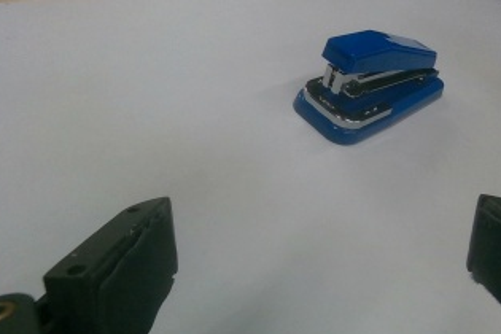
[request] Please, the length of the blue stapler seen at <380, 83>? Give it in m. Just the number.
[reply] 0.104
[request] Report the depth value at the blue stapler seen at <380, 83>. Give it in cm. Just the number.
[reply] 24.5
